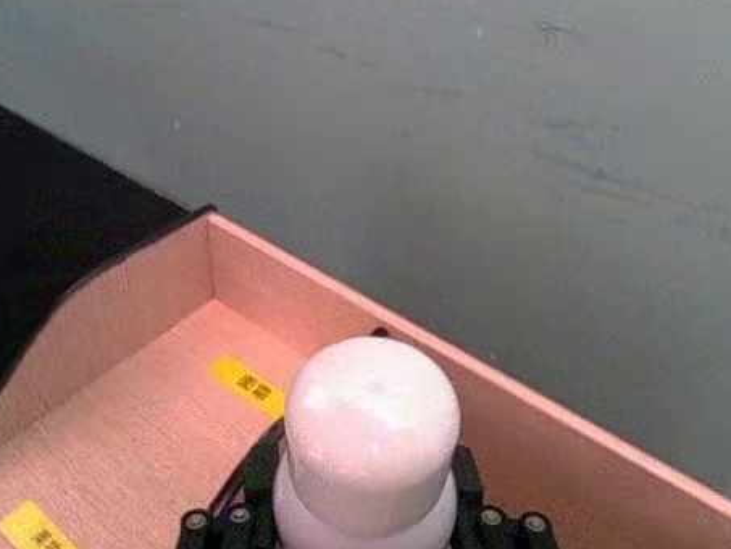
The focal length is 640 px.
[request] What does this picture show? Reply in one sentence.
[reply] A black gripper holds a white, round-topped container by a light wooden shelf with yellow labels, with a plain grey surface beyond.
[request] Estimate the distance from the camera to the spot at (91, 541). Use cm. Just the number.
[reply] 23.2
[request] Give me the range from the camera to the cap near (368, 420). Use cm. Just the number.
[reply] 11.5
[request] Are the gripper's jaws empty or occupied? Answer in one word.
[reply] Occupied
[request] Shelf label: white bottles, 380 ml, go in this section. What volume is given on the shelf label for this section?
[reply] 380 ml
